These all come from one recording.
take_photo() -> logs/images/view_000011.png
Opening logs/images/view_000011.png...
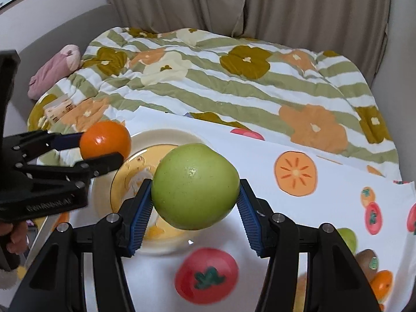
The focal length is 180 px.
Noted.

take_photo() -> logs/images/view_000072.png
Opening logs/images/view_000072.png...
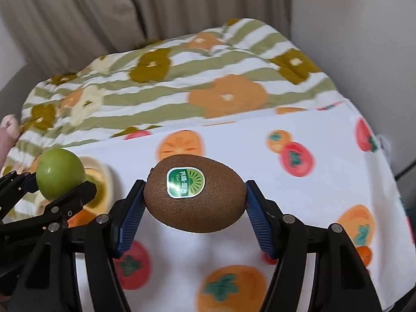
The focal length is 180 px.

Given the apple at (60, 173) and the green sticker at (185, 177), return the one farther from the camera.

apple

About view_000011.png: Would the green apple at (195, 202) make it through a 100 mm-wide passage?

yep

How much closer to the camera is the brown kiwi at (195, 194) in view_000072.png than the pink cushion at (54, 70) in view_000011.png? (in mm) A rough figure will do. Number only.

610

